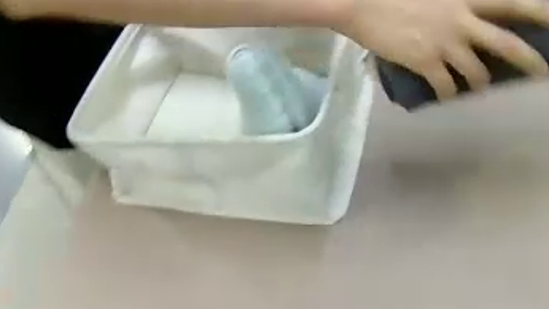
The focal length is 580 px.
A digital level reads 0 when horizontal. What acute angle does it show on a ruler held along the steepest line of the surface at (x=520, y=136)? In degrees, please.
0
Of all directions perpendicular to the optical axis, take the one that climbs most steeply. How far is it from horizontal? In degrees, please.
40
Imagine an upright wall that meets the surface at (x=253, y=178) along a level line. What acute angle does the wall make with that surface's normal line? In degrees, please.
89
